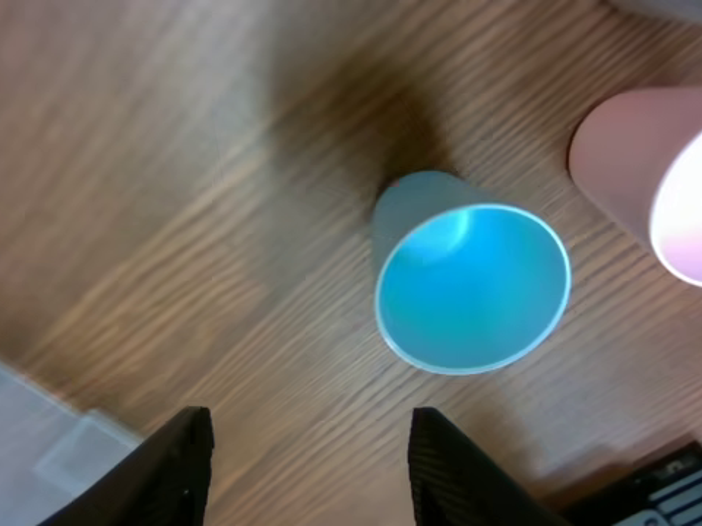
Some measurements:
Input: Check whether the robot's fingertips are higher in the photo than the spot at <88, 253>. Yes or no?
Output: No
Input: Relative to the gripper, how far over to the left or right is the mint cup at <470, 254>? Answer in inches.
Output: 3.5 to the right
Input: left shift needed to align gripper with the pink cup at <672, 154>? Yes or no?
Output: No
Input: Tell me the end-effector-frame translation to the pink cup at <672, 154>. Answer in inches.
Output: 5.1 to the right, 1.4 up, 3.8 forward
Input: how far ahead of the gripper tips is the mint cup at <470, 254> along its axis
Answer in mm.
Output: 160
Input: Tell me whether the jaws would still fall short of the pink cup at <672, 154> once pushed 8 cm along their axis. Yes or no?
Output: Yes
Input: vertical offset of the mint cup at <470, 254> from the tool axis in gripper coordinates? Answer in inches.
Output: 1.2 down
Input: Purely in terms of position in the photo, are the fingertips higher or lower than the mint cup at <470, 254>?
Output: Lower
